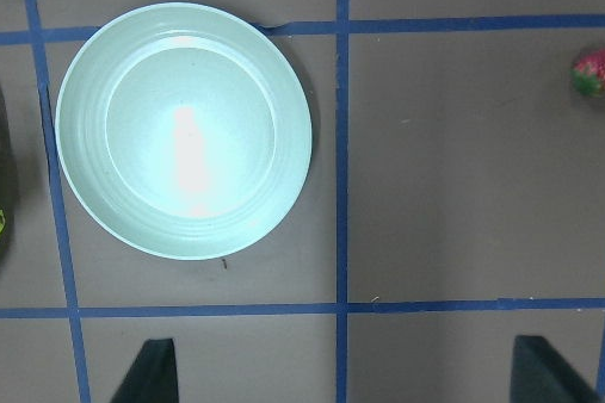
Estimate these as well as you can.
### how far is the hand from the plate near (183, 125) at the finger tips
32.2 cm

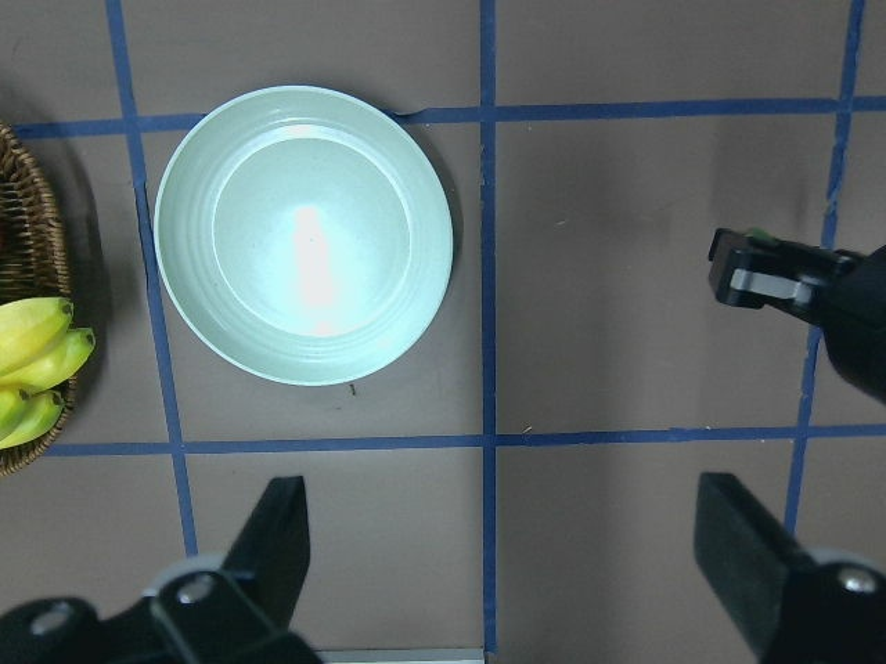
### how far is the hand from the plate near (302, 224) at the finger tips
32.5 cm

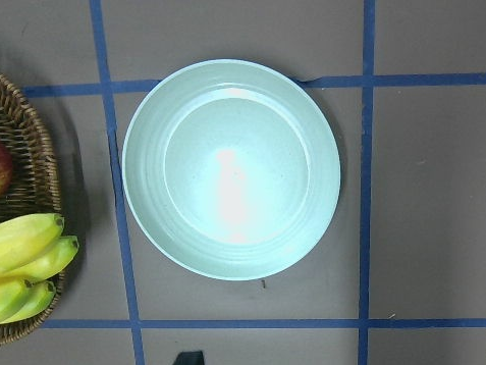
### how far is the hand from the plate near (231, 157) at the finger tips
31.7 cm

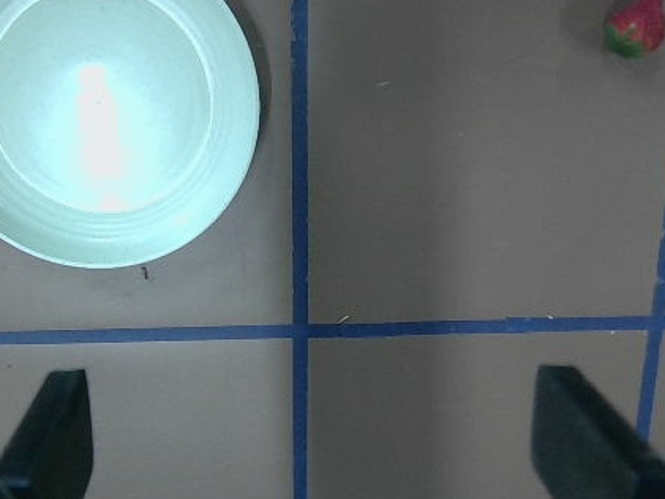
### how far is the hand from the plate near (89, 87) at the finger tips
32.4 cm

